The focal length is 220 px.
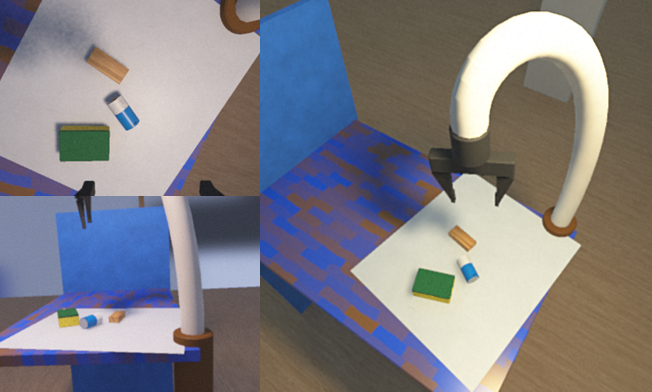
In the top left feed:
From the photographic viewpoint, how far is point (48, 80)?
399 mm

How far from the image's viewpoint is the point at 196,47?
41.8cm

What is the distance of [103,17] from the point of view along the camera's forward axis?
1.284 ft

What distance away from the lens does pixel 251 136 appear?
124.0cm

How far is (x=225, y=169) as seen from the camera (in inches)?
49.55
